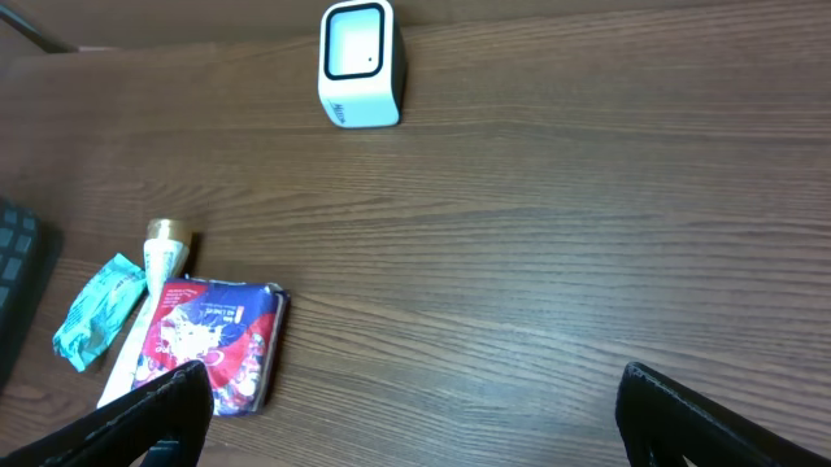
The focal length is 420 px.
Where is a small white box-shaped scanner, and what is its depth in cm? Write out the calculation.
Location: (361, 71)
Edges: (320, 64), (405, 64)
Size in pixels = 405 - 320 = 85 px
Actual size ≈ 10.0 cm
Distance from the camera = focal length × actual size / size in pixels = 420 × 10.0 / 85 = 49.4 cm
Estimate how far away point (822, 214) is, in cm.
35.3
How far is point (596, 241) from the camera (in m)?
0.40
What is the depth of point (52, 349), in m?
0.53
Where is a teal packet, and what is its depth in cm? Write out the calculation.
Location: (105, 300)
Edges: (76, 297), (120, 326)
Size in pixels = √((120 - 76)² + (326 - 297)²) = 53 px
Actual size ≈ 6.4 cm
Distance from the camera = focal length × actual size / size in pixels = 420 × 6.4 / 53 = 50.7 cm
